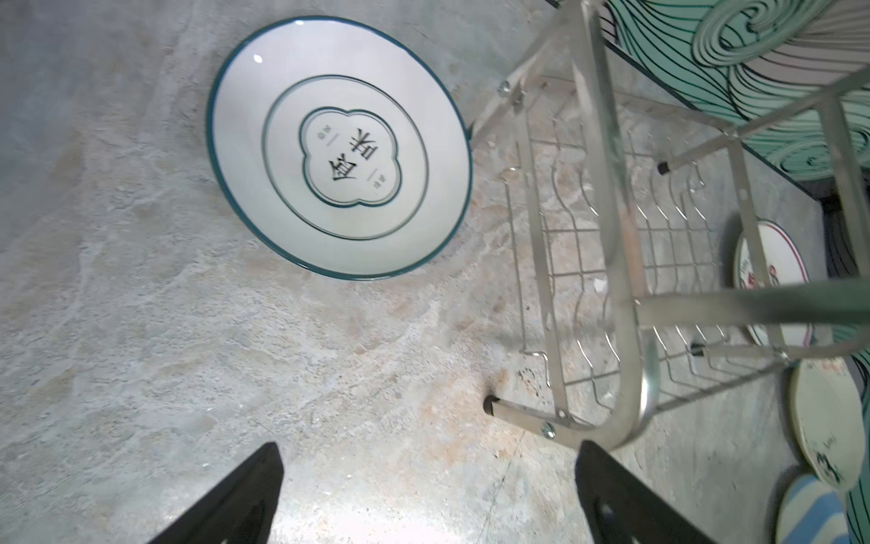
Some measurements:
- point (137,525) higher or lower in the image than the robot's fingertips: Lower.
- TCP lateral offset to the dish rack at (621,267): 92 mm to the right.
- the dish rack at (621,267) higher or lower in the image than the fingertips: Higher.
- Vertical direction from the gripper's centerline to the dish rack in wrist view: Up.
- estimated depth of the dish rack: 144 mm.
